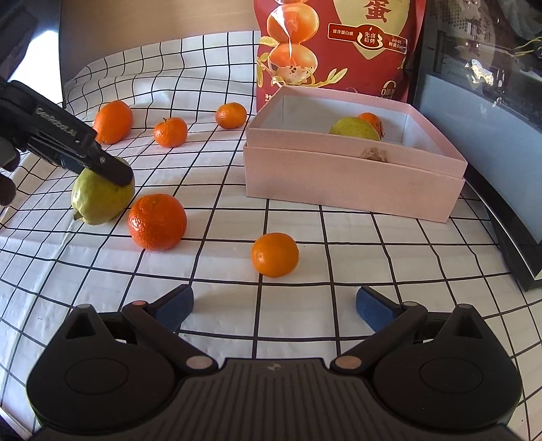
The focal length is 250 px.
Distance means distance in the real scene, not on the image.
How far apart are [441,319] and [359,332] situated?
0.245 ft

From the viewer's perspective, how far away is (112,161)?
0.16 m

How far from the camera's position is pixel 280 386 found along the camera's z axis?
4.7cm

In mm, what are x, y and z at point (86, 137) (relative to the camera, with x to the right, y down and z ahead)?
(-122, -59, 123)

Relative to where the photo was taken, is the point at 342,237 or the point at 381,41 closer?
the point at 342,237

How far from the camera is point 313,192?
0.717ft

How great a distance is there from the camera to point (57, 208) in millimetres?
230

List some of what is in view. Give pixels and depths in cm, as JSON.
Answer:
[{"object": "small tangerine", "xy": [275, 254], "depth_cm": 15.4}, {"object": "checked cloth", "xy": [339, 258], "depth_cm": 18.0}, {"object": "fruit", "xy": [98, 198], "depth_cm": 17.6}, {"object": "big tangerine", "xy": [158, 222], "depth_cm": 16.5}]

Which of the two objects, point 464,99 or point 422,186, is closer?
point 422,186

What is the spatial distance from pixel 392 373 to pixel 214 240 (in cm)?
16.7

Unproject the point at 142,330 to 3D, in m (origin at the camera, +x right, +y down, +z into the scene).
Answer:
(-0.039, 0.030, 0.063)

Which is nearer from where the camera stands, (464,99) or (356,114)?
(464,99)

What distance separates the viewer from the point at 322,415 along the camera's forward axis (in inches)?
1.52

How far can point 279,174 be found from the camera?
212 mm

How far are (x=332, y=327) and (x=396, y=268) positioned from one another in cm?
7.1

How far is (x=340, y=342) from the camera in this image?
0.435 feet

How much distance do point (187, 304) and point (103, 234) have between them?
0.469 ft

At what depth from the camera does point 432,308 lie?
14.4cm
